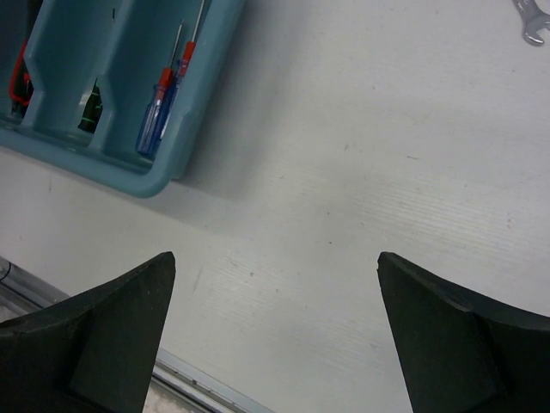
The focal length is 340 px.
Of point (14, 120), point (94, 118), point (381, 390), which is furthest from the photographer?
point (14, 120)

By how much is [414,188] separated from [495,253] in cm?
8.6

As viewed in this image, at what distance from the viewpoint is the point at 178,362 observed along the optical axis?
36.0 centimetres

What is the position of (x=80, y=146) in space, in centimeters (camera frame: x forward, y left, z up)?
(39.3, 23.4, 7.3)

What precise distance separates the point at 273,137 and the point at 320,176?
2.72 inches

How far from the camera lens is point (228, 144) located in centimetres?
37.8

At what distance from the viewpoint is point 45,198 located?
0.456 metres

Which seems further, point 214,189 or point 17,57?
point 17,57

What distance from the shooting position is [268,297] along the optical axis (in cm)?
33.9

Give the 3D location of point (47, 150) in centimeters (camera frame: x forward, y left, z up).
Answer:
(33.6, 23.3, 5.9)

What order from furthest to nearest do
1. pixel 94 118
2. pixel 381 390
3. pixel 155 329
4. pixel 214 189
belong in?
1. pixel 94 118
2. pixel 214 189
3. pixel 381 390
4. pixel 155 329

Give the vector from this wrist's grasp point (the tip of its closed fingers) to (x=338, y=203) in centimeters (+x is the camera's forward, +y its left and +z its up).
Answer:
(18.2, -6.0, 2.8)

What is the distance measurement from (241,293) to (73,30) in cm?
38.5

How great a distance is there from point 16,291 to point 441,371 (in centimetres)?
53.7

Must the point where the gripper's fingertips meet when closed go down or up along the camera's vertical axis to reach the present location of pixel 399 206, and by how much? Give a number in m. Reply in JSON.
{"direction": "up", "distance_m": 0.025}

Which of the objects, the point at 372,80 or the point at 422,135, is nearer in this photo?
the point at 422,135

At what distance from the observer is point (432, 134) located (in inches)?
12.26

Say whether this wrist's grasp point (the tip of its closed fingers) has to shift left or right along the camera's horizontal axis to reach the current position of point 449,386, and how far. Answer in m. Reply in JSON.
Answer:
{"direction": "right", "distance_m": 0.047}

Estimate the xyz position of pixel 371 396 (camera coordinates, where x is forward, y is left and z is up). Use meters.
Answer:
(0.297, -0.082, -0.166)

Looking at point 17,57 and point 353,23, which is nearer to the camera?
point 353,23

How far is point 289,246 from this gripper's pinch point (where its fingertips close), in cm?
19.2

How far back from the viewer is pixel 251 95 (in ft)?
1.240

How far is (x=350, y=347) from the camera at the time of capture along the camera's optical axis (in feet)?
1.011

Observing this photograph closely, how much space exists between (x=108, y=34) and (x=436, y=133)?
0.423m

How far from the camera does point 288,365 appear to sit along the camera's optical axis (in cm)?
32.3

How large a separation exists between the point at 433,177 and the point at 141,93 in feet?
1.077

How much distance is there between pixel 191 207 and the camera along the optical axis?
38.2 centimetres
